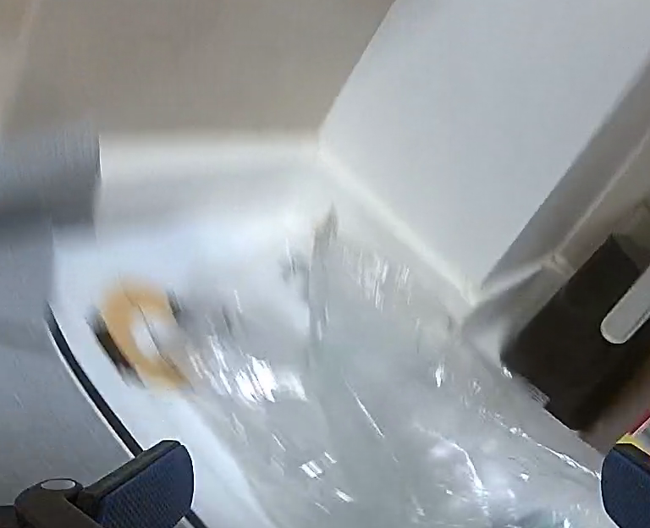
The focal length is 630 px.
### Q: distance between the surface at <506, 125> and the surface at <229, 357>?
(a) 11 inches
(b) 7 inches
(b) 7 inches

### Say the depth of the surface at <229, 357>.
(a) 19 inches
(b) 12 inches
(b) 12 inches

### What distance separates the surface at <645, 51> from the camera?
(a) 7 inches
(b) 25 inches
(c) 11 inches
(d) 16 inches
(c) 11 inches

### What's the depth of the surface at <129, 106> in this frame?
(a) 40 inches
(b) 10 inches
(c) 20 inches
(b) 10 inches

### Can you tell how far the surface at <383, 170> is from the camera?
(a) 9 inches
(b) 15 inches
(b) 15 inches

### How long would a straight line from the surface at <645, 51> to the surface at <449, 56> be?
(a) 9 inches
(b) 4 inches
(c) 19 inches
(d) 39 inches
(b) 4 inches

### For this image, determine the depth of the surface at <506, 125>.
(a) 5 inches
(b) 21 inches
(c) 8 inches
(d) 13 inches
(d) 13 inches

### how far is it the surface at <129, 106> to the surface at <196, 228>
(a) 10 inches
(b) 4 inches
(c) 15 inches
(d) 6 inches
(b) 4 inches

